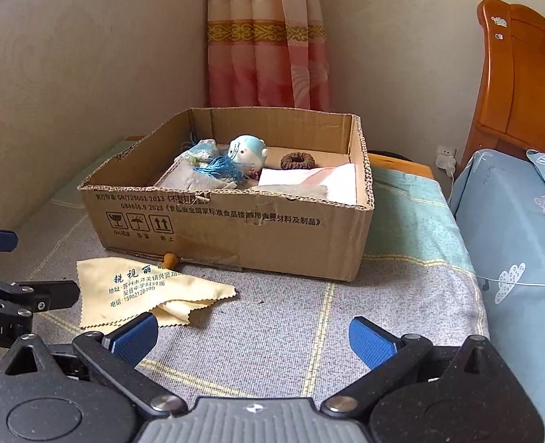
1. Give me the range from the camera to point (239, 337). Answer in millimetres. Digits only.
203
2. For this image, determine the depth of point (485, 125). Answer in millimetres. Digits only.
812
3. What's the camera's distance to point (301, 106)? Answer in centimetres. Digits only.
82.1
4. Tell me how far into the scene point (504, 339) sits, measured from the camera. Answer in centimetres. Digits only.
47.2
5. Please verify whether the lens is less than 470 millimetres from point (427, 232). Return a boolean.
True
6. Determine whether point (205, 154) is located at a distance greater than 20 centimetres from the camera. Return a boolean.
True
